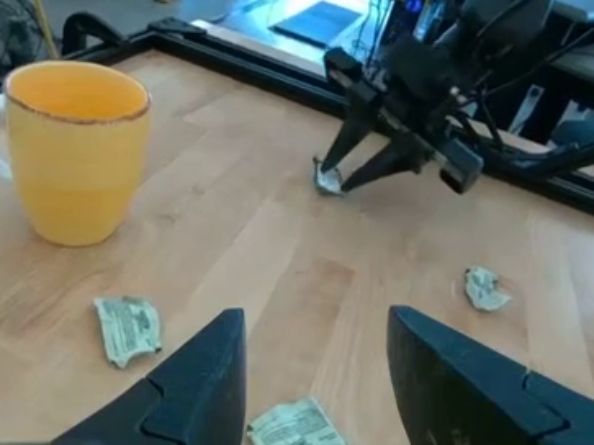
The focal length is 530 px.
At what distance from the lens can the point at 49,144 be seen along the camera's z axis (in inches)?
11.61

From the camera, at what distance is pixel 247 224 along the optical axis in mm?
432

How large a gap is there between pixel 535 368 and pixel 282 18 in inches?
150.81

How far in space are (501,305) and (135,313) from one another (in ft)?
0.957

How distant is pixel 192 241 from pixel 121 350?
120 mm

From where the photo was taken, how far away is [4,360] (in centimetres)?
27.0

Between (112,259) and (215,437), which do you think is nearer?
(215,437)

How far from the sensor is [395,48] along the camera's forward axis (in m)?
0.450

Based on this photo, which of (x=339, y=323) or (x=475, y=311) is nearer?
(x=339, y=323)

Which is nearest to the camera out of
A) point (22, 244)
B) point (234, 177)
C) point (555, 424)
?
point (555, 424)

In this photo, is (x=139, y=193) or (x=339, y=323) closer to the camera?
(x=339, y=323)

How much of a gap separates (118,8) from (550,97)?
317.3cm

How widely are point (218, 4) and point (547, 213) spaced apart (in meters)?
3.831

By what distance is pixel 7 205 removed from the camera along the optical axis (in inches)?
14.54

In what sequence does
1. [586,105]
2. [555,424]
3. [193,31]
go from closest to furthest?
[555,424] → [193,31] → [586,105]

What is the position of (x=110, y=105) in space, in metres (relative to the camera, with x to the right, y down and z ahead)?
(-0.126, -0.079, 0.351)

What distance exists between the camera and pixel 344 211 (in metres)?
0.490

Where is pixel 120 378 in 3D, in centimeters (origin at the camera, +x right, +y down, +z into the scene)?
(-9.7, 8.6, 28.2)

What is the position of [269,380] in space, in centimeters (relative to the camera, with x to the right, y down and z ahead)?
(-1.7, 9.3, 31.0)

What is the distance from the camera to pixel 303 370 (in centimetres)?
32.4

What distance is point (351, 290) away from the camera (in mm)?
401

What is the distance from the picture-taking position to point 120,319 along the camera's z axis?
304 millimetres

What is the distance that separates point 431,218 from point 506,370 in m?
0.457
